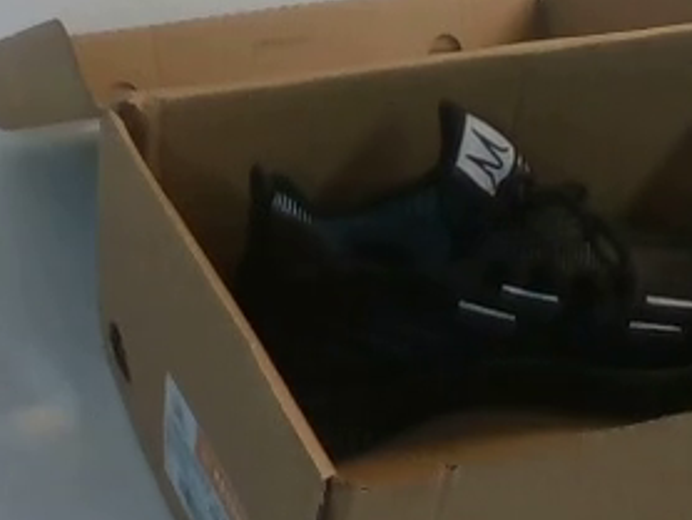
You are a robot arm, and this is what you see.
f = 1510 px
Input: closer one? the surface at column 387, row 439 / the surface at column 653, row 503
Tell me briefly.
Output: The surface at column 653, row 503 is closest.
Input: closer one? the surface at column 180, row 401 / the surface at column 628, row 55
Tell me briefly.
Output: The surface at column 180, row 401 is closest.
Input: closer one? the surface at column 1, row 73 / the surface at column 267, row 292
Tell me briefly.
Output: The surface at column 267, row 292 is closest.
